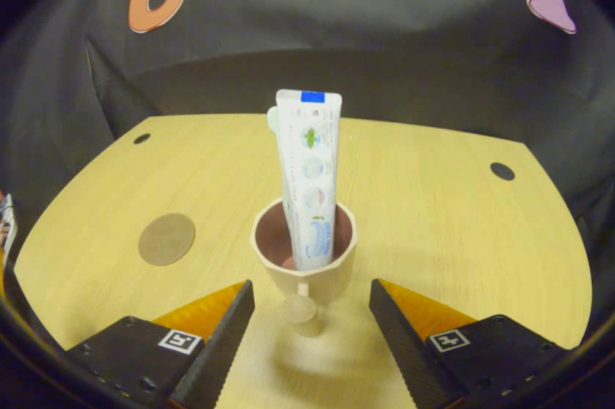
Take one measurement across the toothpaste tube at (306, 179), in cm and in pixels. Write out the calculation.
Physical size ≈ 3.7 cm
Edges: (283, 179), (335, 181)
Size in the image = sqrt((335 - 283)^2 + (181 - 179)^2) = 52 px
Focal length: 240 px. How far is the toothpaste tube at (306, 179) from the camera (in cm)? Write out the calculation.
Depth = focal length * physical size / size in the image = 240 * 3.7 / 52 = 17.1 cm
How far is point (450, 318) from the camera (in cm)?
8.1
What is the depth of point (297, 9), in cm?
33.2
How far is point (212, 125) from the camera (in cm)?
52.5
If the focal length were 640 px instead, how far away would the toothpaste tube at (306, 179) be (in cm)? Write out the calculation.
Depth = focal length * physical size / size in the image = 640 * 3.7 / 52 = 45.5 cm
